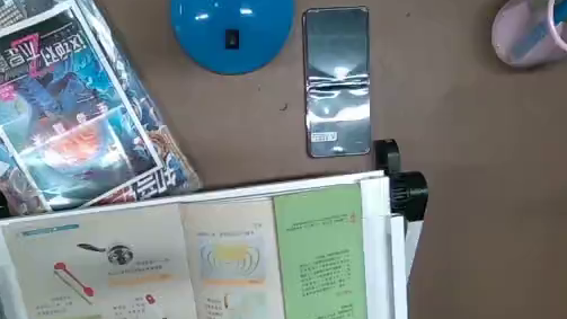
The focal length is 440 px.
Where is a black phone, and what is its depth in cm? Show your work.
Position in the image: (339, 81)
Opposite edges: (335, 7), (338, 156)
Span in the image = sqrt((338 - 335)^2 + (156 - 7)^2) = 149 px
Actual span ≈ 16.8 cm
Depth = focal length * actual span / span in the image = 440 * 16.8 / 149 = 49.6 cm
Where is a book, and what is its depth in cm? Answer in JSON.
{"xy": [213, 295], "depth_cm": 40.8}
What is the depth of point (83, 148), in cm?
50.0
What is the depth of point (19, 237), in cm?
40.7
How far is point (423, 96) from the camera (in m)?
0.518
